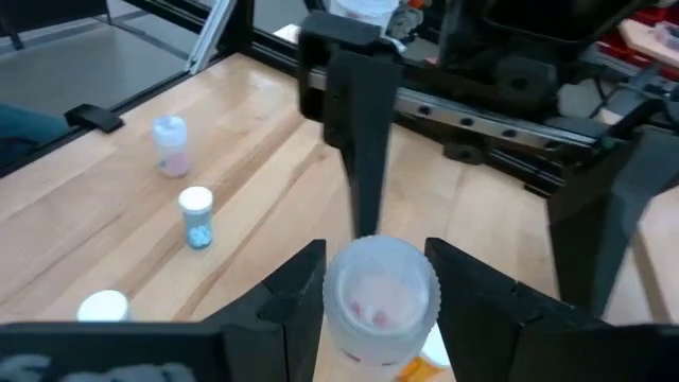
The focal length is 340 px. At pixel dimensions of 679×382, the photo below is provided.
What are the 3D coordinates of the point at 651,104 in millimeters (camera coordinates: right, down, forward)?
(130, -37, 141)

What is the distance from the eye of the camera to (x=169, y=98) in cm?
46.3

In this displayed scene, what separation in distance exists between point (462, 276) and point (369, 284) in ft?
0.077

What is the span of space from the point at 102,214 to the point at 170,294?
11.0cm

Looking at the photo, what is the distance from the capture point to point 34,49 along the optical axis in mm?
1808

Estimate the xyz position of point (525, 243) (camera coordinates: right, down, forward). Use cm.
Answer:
(23.7, 6.5, 43.7)

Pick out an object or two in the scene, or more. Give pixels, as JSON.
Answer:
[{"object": "clear medicine bottle", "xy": [379, 289]}]

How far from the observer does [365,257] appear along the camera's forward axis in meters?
0.093

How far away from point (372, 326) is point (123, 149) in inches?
15.76

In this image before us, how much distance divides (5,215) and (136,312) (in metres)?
0.154

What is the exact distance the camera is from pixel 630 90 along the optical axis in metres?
2.243

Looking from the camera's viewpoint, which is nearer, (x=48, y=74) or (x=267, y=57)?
(x=267, y=57)

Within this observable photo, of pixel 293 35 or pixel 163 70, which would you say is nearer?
pixel 293 35

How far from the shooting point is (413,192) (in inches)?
17.78

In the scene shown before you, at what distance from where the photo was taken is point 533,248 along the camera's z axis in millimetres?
433

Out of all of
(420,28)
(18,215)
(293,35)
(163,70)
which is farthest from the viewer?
(420,28)

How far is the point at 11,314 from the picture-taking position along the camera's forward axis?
0.251m

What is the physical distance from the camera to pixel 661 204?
29.4 centimetres
